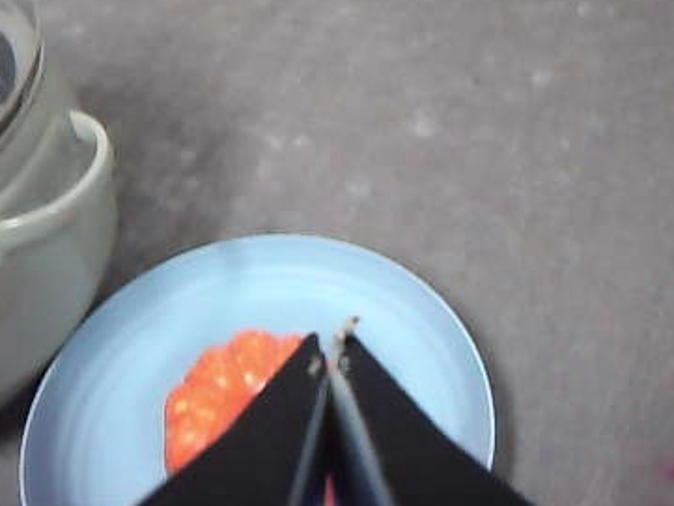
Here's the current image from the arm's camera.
Distance from camera: which is greater, the surface at (x=258, y=295) or the pumpkin at (x=219, y=402)? Answer: the surface at (x=258, y=295)
For this image, determine the depth of the plate at (x=409, y=346). Answer: 40.5 cm
How far is the surface at (x=258, y=295) away from the pumpkin at (x=219, y=402)? Answer: 10.6 cm
Need depth of the surface at (x=605, y=493) from the camera. Answer: 36.1 cm
